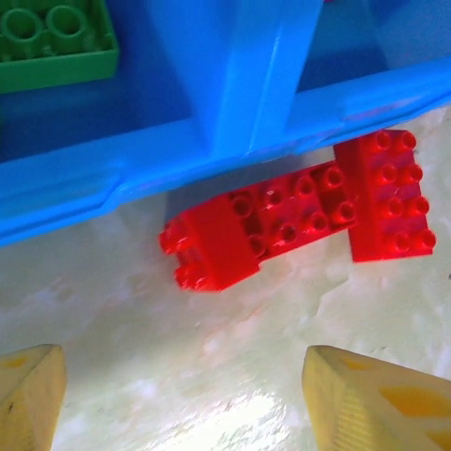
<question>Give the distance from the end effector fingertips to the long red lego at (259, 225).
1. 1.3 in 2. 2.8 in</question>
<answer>2.</answer>
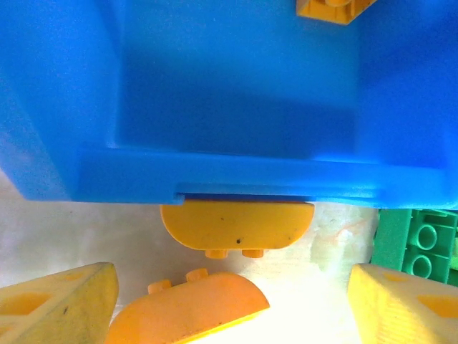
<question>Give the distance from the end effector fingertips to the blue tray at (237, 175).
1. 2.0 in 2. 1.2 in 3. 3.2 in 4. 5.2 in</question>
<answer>2.</answer>
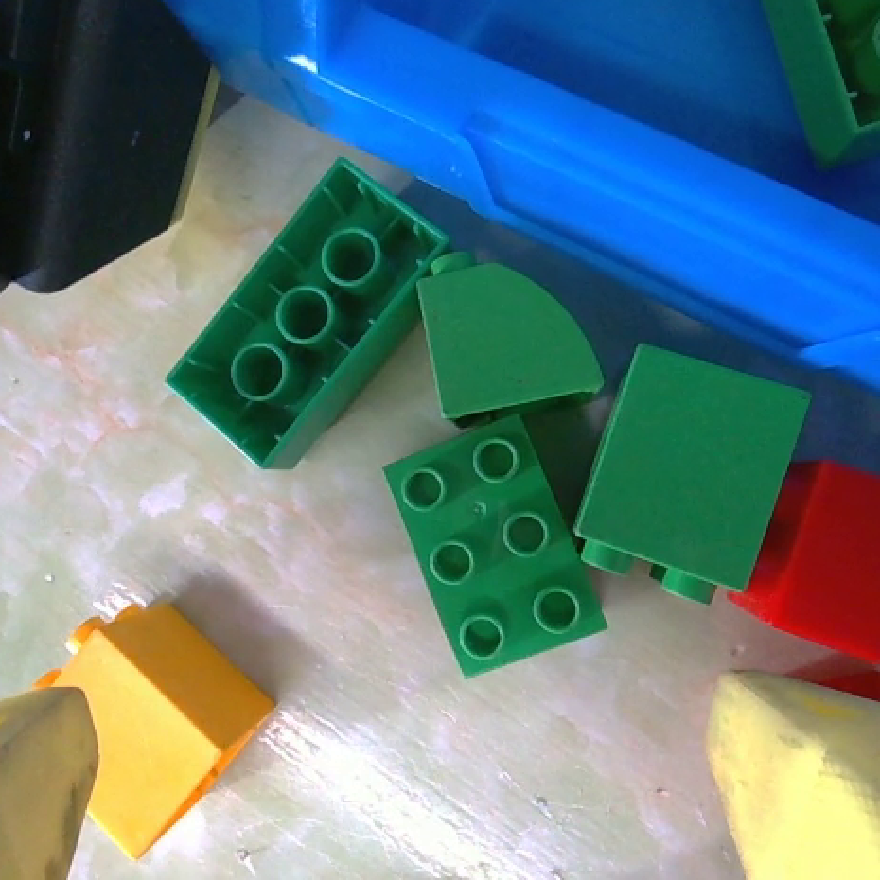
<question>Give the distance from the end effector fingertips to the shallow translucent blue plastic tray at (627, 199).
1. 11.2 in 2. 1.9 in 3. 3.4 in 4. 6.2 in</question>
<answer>3.</answer>
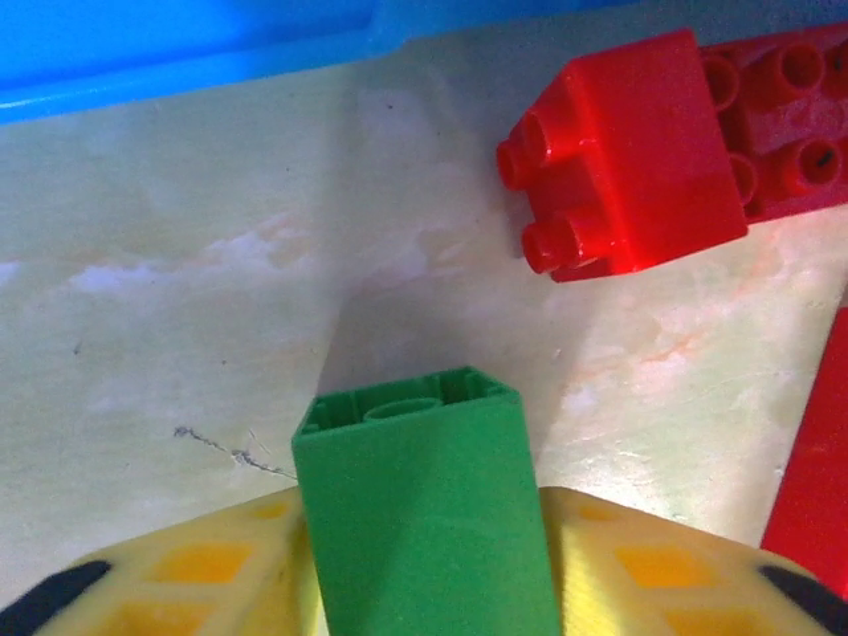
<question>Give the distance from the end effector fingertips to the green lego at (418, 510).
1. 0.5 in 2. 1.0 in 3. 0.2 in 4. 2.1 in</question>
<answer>2.</answer>
